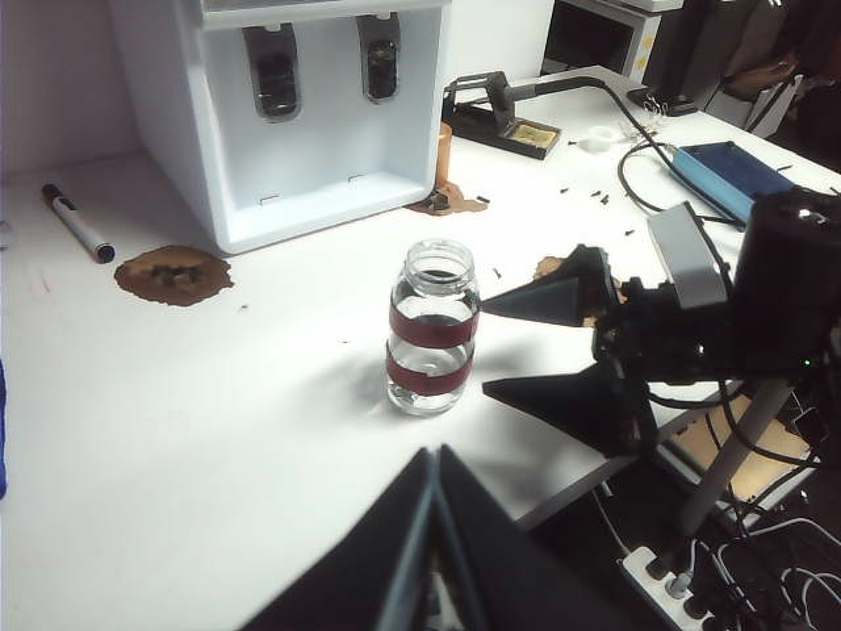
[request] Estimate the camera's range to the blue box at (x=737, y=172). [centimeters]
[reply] 73.0 cm
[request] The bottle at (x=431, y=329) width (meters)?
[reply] 0.060 m
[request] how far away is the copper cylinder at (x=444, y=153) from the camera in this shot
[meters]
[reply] 0.700 m
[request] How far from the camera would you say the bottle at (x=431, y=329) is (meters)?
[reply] 0.392 m
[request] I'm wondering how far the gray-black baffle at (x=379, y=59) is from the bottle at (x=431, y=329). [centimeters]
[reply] 29.3 cm
